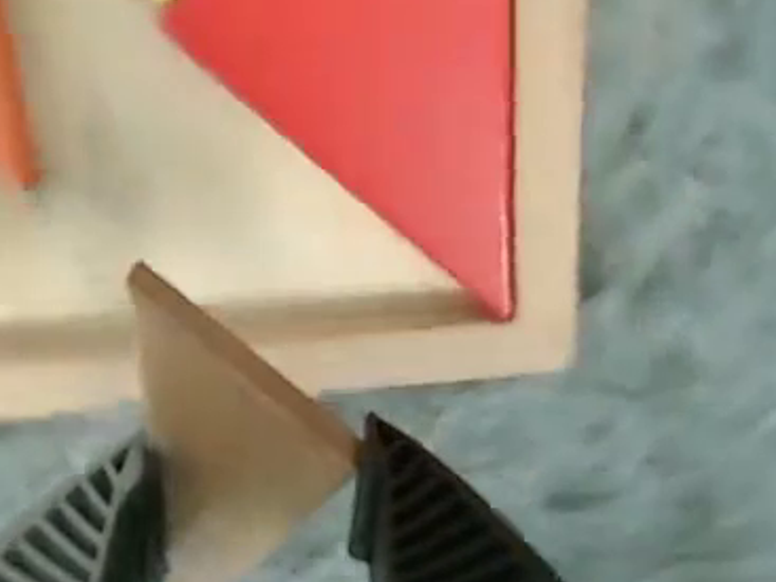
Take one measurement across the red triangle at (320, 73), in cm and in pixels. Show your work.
True size ≈ 4.3 cm
Endpoints: (214, 73), (512, 75)
Apparent size = √((512 − 214)² + (75 − 73)²) = 298 px
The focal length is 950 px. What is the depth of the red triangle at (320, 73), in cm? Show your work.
Distance = focal length × true size ÷ apparent size = 950 × 4.3 ÷ 298 = 13.7 cm
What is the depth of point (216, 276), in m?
0.158
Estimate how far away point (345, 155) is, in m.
0.142
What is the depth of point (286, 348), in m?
0.156
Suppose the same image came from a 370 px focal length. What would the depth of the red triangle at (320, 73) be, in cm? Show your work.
Distance = focal length × true size ÷ apparent size = 370 × 4.3 ÷ 298 = 5.3 cm
